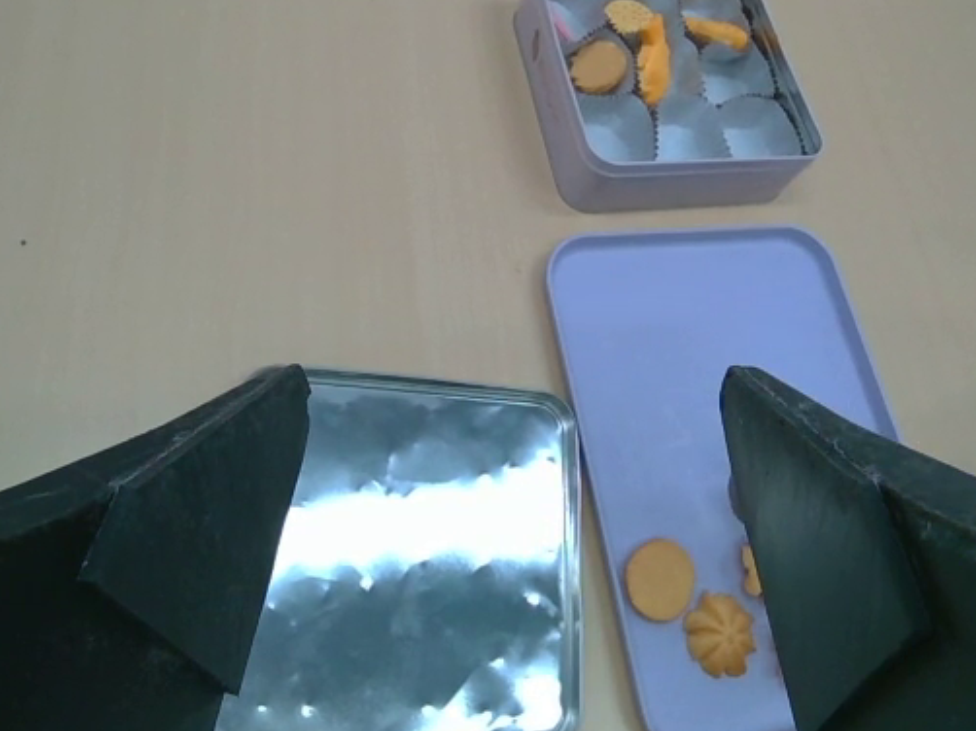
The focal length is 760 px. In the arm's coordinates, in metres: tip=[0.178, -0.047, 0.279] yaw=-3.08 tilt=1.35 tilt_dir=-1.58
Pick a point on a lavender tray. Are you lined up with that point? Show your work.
Lavender tray: at (652, 310)
Where the gripper would land if lowered vertically: (386, 555)
Error right in the image ≈ 0.157 m
Error up in the image ≈ 0.156 m
Image right, in the arm's axes = (cos(yaw), sin(yaw)) = (cos(-3.08), sin(-3.08)) = (-0.998, -0.062)
Image up, in the arm's axes = (-sin(yaw), cos(yaw)) = (0.062, -0.998)
Move = error right × image right + error up × image up = 0.157 × (-0.998, -0.062) + 0.156 × (0.062, -0.998) = (-0.147, -0.165) m
Target = tip + move = (0.178, -0.047) + (-0.147, -0.165) = (0.031, -0.212) m
Length of the move = √((-0.147)² + (-0.165)²) = 0.221 m
Lined up (within 0.02 m)? 0.221 ≥ 0.02, so no
